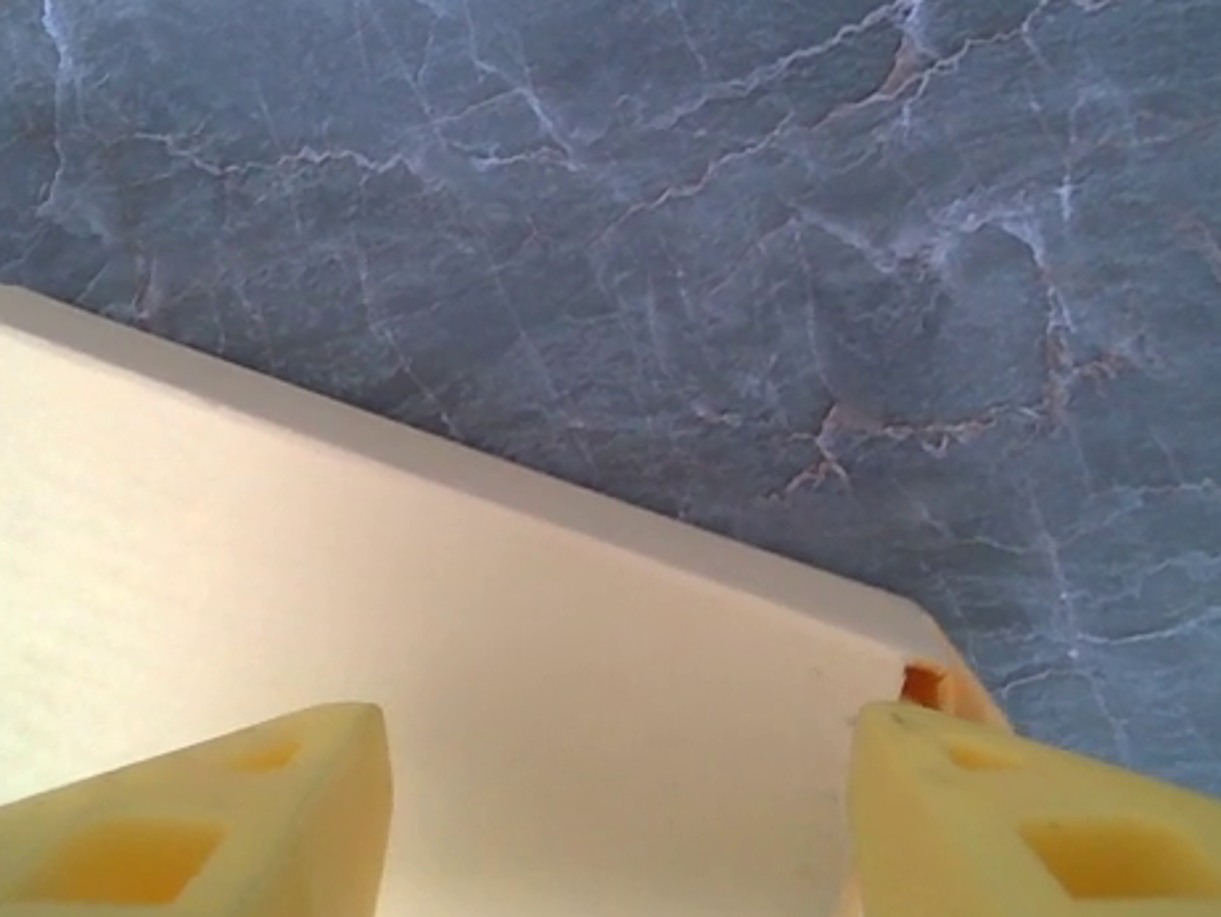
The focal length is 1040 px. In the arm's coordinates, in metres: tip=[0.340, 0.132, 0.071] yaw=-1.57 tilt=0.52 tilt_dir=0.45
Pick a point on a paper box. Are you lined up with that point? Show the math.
Paper box: pixel (292, 611)
Spot straight below the gripper: (649, 706)
Gap right in the picture ≈ -0.038 m
Gap up in the picture ≈ 0.009 m
Picture right, in the arm's axes = (cos(yaw), sin(yaw)) = (cos(-1.57), sin(-1.57)) = (0.001, -1.000)
Picture up, in the arm's axes = (-sin(yaw), cos(yaw)) = (1.000, 0.001)
Move = gap right * picture right + gap up * picture up = -0.038 * (0.001, -1.000) + 0.009 * (1.000, 0.001) = (0.009, 0.038) m
Target = tip + move = (0.340, 0.132) + (0.009, 0.038) = (0.349, 0.170) m
Distance to move = sqrt(0.009^2 + 0.038^2) = 0.039 m
Lined up (within 0.02 m)? 0.039 >= 0.02, so no
